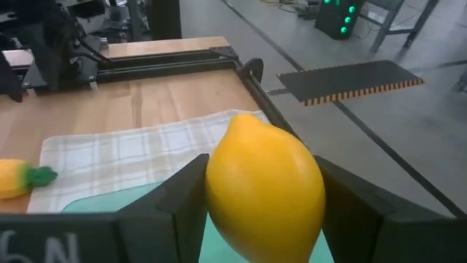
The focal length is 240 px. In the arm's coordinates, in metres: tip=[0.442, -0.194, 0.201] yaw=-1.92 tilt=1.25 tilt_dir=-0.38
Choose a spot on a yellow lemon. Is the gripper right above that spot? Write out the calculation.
Yellow lemon: at (266, 191)
Where the gripper would land: (255, 169)
Offset right in the image ≈ -0.001 m
Offset up in the image ≈ -0.028 m
Image right, in the arm's axes = (cos(yaw), sin(yaw)) = (cos(-1.92), sin(-1.92)) = (-0.342, -0.940)
Image up, in the arm's axes = (-sin(yaw), cos(yaw)) = (0.940, -0.342)
Move = offset right * image right + offset up * image up = -0.001 * (-0.342, -0.940) + (-0.028) * (0.940, -0.342) = (-0.026, 0.011) m
Target = tip + move = (0.442, -0.194) + (-0.026, 0.011) = (0.416, -0.183) m
Distance to move = sqrt((-0.026)^2 + 0.011^2) = 0.028 m
Lined up (within 0.02 m)? 0.028 >= 0.02, so no
